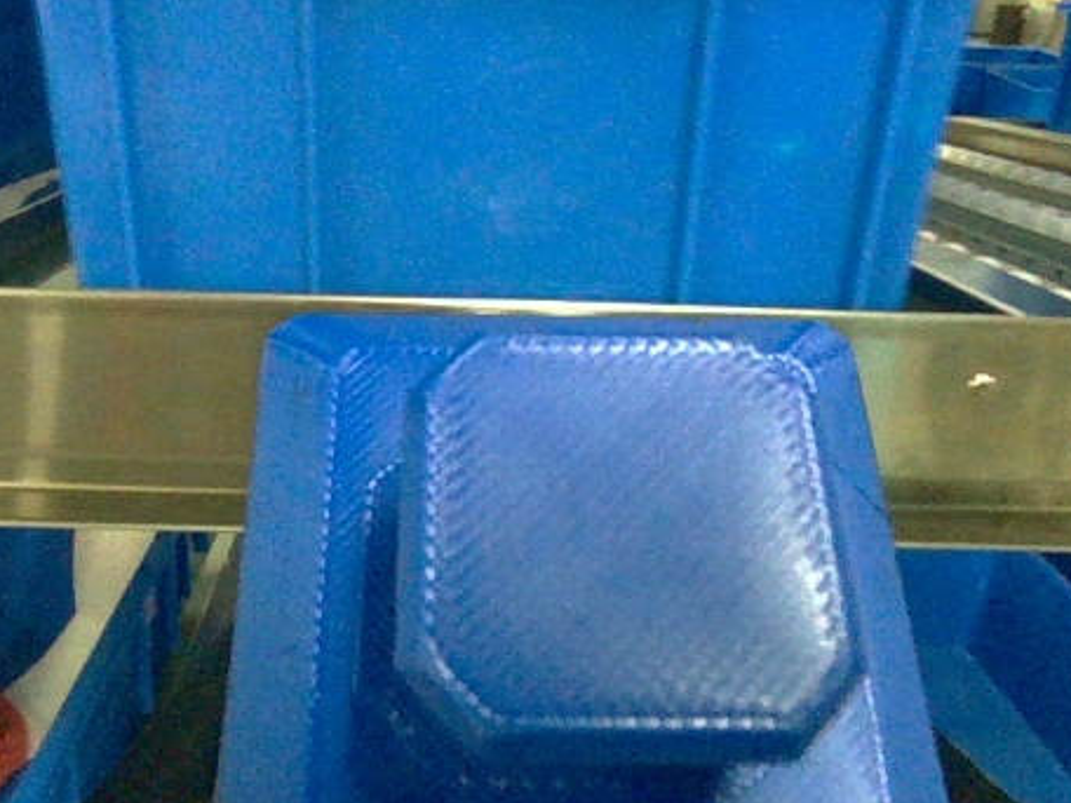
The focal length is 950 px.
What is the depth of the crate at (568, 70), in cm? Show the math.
Actual size ~ 30.7 cm
Edges: (44, 56), (951, 81)
Size in pixels = sqrt((951 - 44)**2 + (81 - 56)**2) = 907 px
Distance from the camera = focal length * actual size / size in pixels = 950 * 30.7 / 907 = 32.2 cm
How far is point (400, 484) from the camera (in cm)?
6.3
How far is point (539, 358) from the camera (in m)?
0.065
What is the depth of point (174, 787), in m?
0.066
